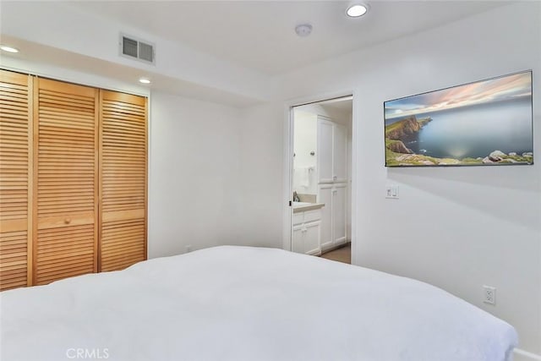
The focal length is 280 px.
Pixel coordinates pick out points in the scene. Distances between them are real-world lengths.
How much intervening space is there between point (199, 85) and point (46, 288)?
6.89 ft

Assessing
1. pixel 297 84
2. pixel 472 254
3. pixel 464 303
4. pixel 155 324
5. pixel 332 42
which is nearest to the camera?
pixel 155 324

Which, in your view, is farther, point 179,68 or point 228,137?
point 228,137

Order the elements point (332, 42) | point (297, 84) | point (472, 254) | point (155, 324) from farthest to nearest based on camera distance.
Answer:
point (297, 84) > point (332, 42) > point (472, 254) > point (155, 324)

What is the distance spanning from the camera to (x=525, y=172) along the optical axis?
1.83 metres

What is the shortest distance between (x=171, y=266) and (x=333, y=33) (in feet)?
7.05

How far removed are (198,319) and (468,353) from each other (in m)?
0.95

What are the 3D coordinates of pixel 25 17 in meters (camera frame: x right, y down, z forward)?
(-1.58, -1.05, 1.81)

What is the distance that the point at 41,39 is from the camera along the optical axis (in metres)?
1.87

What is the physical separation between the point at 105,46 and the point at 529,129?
299 cm

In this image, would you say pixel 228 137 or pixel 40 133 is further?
pixel 228 137

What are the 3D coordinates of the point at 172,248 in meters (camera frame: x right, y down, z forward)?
(-1.08, 0.75, 3.07)

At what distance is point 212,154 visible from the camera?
11.4ft

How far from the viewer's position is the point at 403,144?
2.32 metres

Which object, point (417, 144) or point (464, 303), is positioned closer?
point (464, 303)

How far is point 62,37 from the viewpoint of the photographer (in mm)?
1948

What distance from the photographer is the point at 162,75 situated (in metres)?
2.48

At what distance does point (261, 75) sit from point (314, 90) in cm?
70

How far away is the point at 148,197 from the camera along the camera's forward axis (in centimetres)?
287

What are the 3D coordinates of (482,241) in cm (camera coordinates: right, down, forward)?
(151, 43, 199)

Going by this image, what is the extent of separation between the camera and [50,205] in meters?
2.25

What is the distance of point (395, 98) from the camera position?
7.93 ft

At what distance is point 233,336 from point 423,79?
7.62ft
